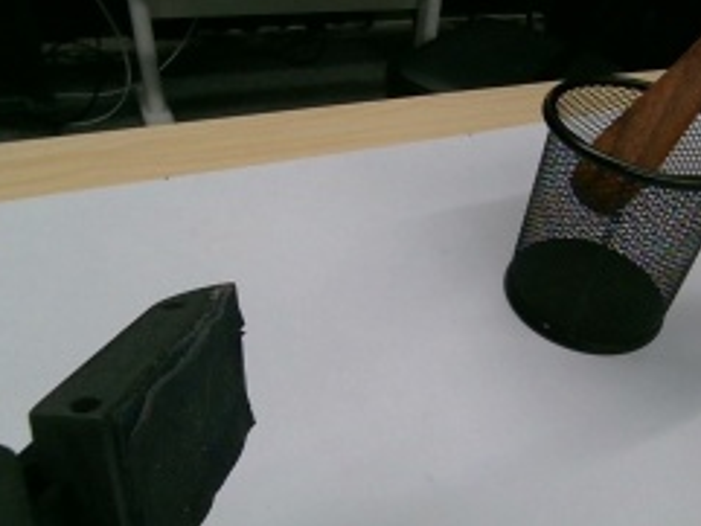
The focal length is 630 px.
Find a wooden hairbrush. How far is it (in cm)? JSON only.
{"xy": [687, 94], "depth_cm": 26.0}
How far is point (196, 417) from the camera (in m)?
0.082
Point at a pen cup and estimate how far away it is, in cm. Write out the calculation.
Location: (600, 263)
Endpoints: (534, 188), (697, 249)
Span in pixels = sqrt((697 - 534)**2 + (249 - 188)**2) = 174 px
Actual span ~ 7.4 cm
Distance = focal length * actual span / span in pixels = 630 * 7.4 / 174 = 26.8 cm
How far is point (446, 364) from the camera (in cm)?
28.2
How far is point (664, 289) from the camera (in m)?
0.280
